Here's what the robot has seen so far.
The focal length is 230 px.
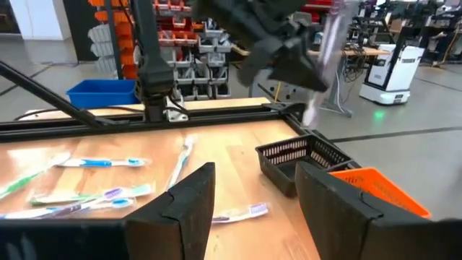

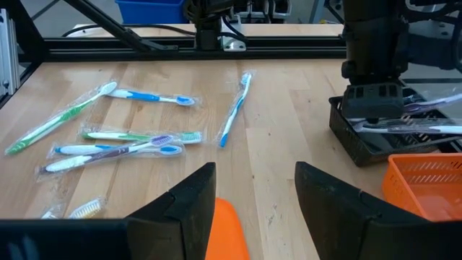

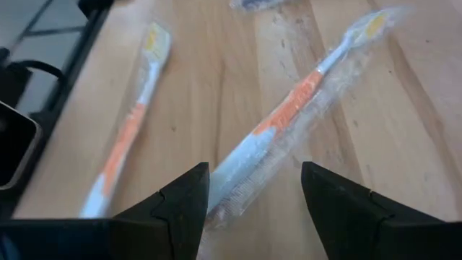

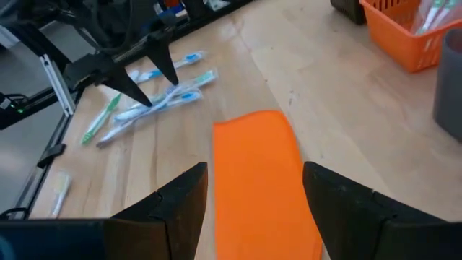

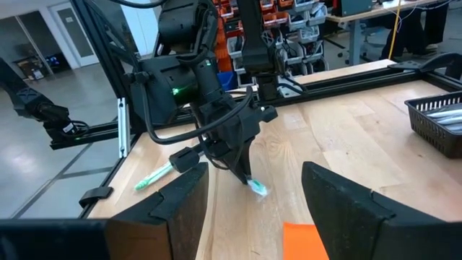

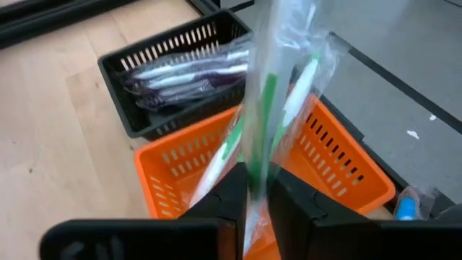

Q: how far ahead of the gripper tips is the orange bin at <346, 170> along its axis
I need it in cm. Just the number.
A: 6.4
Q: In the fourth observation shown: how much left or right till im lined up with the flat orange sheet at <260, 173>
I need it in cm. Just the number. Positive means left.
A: -2.0
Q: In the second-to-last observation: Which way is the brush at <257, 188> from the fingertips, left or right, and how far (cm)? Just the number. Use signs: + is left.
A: -2.9
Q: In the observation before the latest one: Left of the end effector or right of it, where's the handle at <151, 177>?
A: left
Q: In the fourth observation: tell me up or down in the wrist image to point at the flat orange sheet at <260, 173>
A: down
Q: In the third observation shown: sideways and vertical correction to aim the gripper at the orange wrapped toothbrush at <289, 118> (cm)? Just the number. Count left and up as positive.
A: (-2.2, 1.6)
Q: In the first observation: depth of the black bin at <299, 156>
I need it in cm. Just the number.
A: 51.4
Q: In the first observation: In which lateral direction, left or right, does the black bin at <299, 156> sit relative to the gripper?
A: right
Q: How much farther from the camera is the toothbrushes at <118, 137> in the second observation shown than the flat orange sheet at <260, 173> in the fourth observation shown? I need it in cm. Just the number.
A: 10.2
